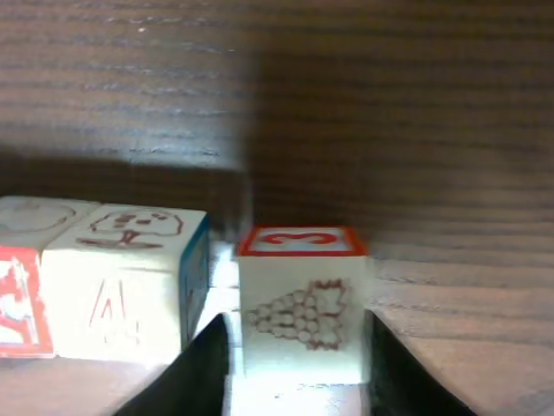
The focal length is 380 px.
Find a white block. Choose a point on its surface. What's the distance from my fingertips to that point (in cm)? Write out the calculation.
Where the fingertips would meet: pixel (289, 344), depth ~ 9.5 cm
White block: pixel (125, 266), depth ~ 8.2 cm
Forward = object depth - fingertip depth = 8.2 - 9.5 = -1.3 cm
Right of the fingertips ~ -3.6 cm
Down from the fingertips ~ -2.2 cm
Distance = sqrt(forward**2 + right**2 + down**2) = sqrt((-1.3)**2 + (-3.6)**2 + (-2.2)**2) = 4.4 cm
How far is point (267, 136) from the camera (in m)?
0.102
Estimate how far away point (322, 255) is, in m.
0.083
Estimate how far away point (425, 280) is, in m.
0.116
